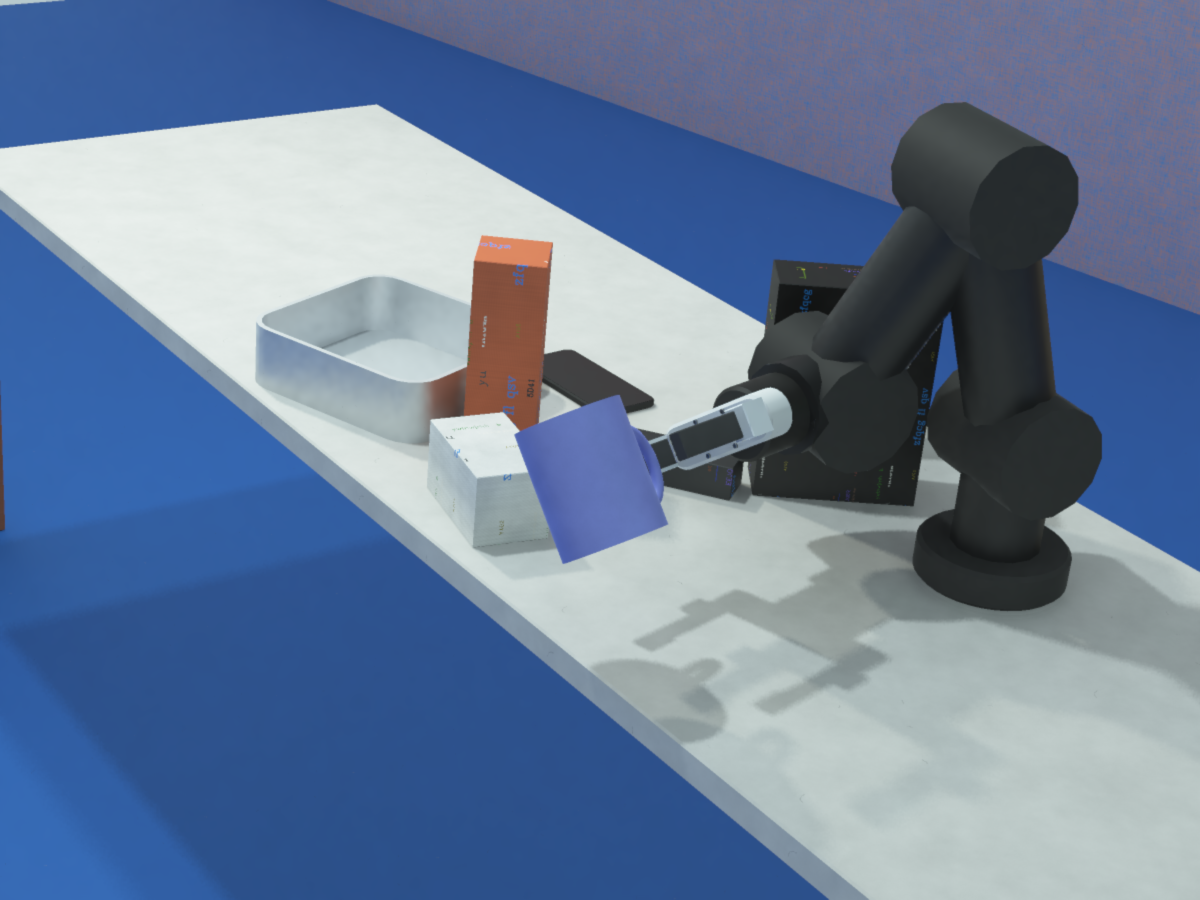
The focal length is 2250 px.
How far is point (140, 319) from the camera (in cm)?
249.7
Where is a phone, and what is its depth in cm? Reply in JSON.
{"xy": [589, 381], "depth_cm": 237.6}
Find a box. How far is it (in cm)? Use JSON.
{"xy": [483, 480], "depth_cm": 201.0}
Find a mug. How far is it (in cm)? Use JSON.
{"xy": [593, 478], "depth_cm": 176.0}
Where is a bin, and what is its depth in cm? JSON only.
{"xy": [374, 338], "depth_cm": 244.4}
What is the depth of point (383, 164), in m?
2.982
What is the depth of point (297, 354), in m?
2.266
